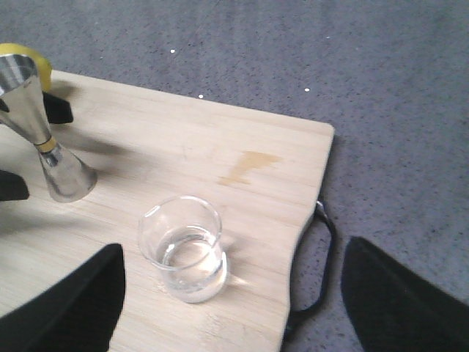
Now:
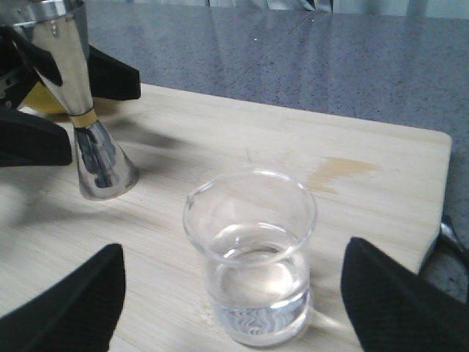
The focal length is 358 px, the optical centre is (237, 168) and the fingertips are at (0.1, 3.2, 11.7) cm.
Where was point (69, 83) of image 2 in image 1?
[32, 126]
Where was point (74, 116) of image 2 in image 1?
[38, 145]
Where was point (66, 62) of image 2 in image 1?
[28, 113]
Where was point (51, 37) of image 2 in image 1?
[15, 99]
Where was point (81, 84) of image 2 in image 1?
[41, 124]
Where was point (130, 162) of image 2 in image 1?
[88, 167]
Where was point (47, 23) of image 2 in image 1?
[11, 91]
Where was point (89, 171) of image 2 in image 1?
[56, 182]
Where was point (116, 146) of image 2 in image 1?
[74, 158]
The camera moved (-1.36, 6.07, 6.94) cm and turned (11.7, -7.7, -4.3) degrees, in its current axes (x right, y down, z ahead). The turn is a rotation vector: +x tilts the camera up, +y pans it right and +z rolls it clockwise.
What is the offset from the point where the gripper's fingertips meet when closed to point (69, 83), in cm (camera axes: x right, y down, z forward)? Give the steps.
Match in image 1: (32, 126)
Lens distortion: small
Without the rotation = (32, 126) rotated by (-11.7, 7.7, 4.3) degrees = (94, 187)
Disparity in y = 187 - 83 = 104 px
Pixels from centre = 187 - 168 = 19 px
Depth = (focal length * move down - pixels from centre * move ahead) / disparity = (358 * 6.07 - 19 * 6.94) / 104 = (2173.06 - 131.86) / 104 = 2041.2 / 104 = 19.6 cm
Right of the camera = (x - centre x) * depth / focal length = (69 - 237) * 19.6 / 358 = -9.2 cm
Down from the camera = (y - centre y) * depth / focal length = (83 - 168) * 19.6 / 358 = -4.7 cm
From the fingertips = (right, down, depth) - fingertips = (-9.2, -4.7, 19.6) - (0.1, 3.2, 11.7) = (-9.3, -7.9, 7.9) cm
Is that point where the fingertips would close? no
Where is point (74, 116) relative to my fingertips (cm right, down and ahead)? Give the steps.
Match in image 1: (38, 145)
Lens distortion: small
Without the rotation = (38, 145) rotated by (-11.7, 7.7, 4.3) degrees = (96, 205)
Disparity in y = 205 - 116 = 89 px
Pixels from centre = 205 - 168 = 37 px
Depth = (focal length * move down - pixels from centre * move ahead) / disparity = (358 * 6.07 - 37 * 6.94) / 89 = (2173.06 - 256.78) / 89 = 1916.28 / 89 = 21.5 cm
Right of the camera = (x - centre x) * depth / focal length = (74 - 237) * 21.5 / 358 = -9.8 cm
Down from the camera = (y - centre y) * depth / focal length = (116 - 168) * 21.5 / 358 = -3.1 cm
From the fingertips = (right, down, depth) - fingertips = (-9.8, -3.1, 21.5) - (0.1, 3.2, 11.7) = (-9.9, -6.3, 9.8) cm
Is that point where the fingertips would close? no
